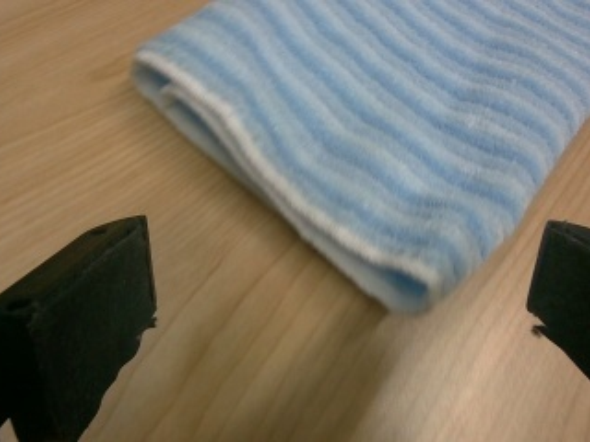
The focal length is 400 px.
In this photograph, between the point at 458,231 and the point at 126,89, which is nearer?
the point at 458,231

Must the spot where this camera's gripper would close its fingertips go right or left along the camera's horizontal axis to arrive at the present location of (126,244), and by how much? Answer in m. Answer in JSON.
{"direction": "left", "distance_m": 0.045}

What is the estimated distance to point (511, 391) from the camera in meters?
0.130

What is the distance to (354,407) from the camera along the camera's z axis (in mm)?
122

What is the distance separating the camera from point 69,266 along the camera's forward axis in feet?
0.220

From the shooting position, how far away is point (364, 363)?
0.129 meters

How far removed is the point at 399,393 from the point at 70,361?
0.098m

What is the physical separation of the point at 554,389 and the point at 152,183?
0.158 meters

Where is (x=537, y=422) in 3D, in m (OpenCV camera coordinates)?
(0.079, 0.066, 0.127)

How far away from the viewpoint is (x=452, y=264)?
0.116 meters

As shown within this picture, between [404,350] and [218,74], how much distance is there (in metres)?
0.113

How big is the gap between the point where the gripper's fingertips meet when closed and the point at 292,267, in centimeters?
3.1

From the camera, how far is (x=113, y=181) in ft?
0.477

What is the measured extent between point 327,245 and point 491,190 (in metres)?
0.060

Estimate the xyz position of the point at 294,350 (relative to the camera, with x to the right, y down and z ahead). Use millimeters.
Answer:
(0, 41, 128)

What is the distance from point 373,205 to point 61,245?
0.103m

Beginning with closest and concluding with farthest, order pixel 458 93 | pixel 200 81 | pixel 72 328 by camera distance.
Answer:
pixel 72 328, pixel 200 81, pixel 458 93

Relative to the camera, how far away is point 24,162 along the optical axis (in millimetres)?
144

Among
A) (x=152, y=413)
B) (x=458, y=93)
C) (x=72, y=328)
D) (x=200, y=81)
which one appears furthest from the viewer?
(x=458, y=93)

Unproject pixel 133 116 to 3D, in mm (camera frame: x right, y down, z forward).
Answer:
(-63, -41, 159)

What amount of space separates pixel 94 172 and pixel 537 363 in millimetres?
171

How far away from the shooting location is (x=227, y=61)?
0.142 m

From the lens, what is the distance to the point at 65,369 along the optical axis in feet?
0.208

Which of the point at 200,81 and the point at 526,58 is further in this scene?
the point at 526,58

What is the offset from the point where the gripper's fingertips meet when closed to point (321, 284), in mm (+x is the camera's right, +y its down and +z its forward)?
(-3, 14, 25)

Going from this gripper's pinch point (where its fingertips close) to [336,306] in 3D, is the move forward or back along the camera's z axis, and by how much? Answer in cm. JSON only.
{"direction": "forward", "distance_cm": 2.3}

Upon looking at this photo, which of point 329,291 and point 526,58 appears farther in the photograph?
point 526,58
